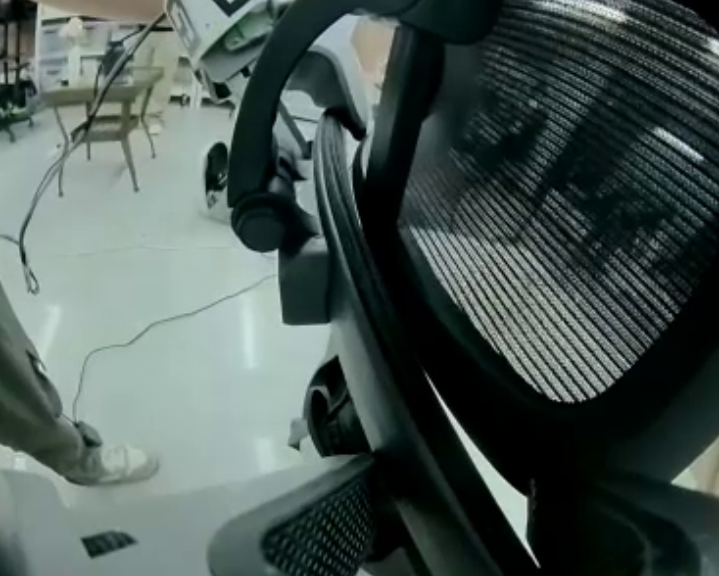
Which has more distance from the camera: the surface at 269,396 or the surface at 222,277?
The surface at 222,277
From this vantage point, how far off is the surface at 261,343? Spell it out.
One hundred twenty-eight centimetres
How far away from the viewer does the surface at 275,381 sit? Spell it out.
One hundred sixteen centimetres
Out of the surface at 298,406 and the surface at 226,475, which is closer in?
The surface at 226,475
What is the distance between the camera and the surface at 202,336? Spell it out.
One hundred twenty-five centimetres
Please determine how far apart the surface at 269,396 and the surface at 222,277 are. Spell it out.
Sixty-eight centimetres
